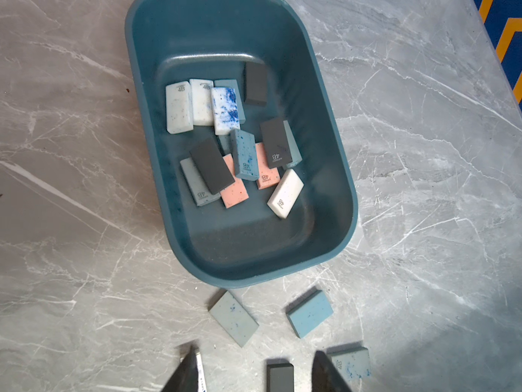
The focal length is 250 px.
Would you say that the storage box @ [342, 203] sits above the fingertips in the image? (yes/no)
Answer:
Yes.
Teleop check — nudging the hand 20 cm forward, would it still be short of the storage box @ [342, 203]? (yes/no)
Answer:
No
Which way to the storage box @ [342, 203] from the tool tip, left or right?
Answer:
Right for the storage box @ [342, 203].
